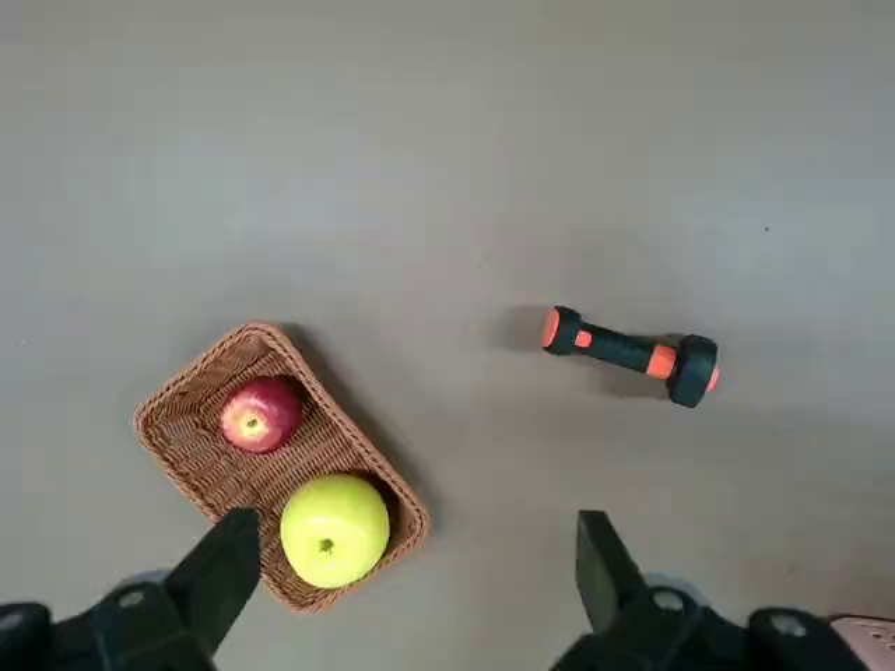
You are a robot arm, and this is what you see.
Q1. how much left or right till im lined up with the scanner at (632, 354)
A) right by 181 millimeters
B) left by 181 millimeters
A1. A)

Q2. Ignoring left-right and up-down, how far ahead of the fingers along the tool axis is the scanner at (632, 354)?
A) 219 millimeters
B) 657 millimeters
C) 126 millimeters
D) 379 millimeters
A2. D)

